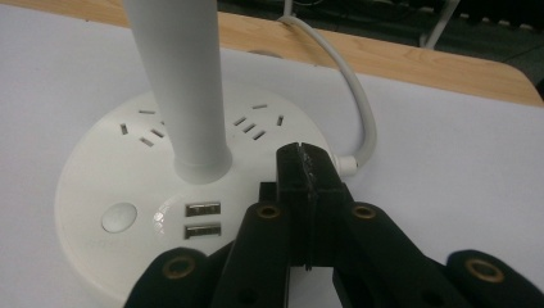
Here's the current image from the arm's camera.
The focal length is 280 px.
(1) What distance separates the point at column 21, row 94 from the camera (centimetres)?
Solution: About 18.0 cm.
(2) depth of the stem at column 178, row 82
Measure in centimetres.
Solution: 7.8 cm.
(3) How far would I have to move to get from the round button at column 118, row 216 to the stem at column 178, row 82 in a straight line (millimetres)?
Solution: Around 58 mm, point to point.
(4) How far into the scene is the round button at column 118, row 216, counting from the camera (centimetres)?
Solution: About 10.2 cm from the camera.
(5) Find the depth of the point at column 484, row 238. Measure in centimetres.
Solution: The point at column 484, row 238 sits about 14.1 cm away.
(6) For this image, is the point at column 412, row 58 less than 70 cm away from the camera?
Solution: Yes
